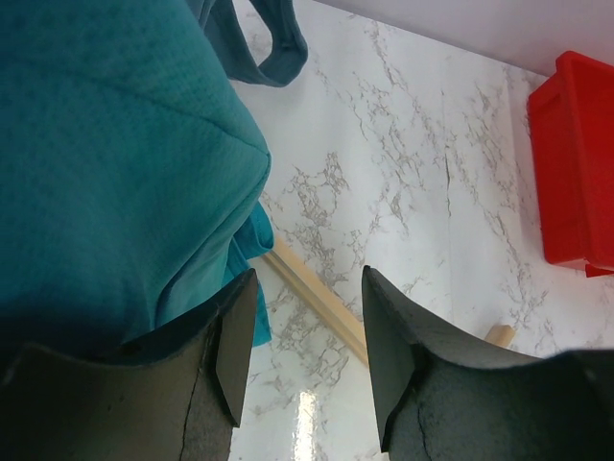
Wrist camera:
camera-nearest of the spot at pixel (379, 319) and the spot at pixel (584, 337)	The spot at pixel (379, 319)
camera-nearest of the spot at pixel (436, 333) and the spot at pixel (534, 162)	The spot at pixel (436, 333)
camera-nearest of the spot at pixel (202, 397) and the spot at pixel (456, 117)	The spot at pixel (202, 397)
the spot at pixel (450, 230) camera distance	45 centimetres
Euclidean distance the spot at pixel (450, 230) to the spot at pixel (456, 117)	17 centimetres
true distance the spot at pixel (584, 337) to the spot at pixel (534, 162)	24 centimetres
